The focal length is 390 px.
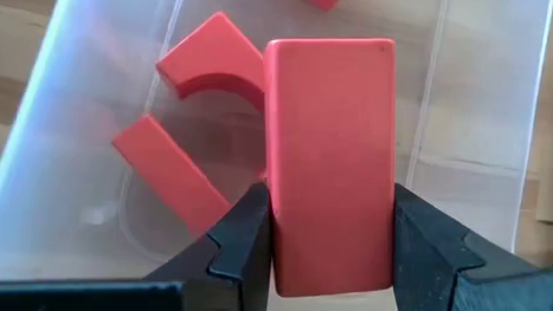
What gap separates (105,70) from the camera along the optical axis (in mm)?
149

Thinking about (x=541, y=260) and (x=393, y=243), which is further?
(x=541, y=260)

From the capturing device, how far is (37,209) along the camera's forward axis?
14.4 cm

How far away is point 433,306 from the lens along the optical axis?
70mm

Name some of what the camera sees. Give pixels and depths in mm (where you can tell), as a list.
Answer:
- clear bin (116,75)
- red rectangular block (329,159): 89 mm

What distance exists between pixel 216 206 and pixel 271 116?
48 millimetres

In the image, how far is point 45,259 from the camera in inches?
5.67

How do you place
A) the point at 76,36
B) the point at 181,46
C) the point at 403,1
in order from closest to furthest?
1. the point at 181,46
2. the point at 76,36
3. the point at 403,1

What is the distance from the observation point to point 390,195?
0.091m

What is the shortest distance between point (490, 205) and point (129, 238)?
164mm

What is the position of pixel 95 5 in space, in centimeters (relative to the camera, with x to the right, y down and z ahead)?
(-7.0, -5.9, 14.9)

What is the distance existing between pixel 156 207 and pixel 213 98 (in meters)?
0.048

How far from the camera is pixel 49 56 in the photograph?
0.145 metres

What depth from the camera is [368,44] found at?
3.41 inches

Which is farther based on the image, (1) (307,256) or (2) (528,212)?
(2) (528,212)

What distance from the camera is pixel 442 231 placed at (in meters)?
0.076

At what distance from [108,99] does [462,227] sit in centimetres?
13.0

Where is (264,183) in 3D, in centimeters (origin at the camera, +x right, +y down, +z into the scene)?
(-0.3, 0.8, 11.0)
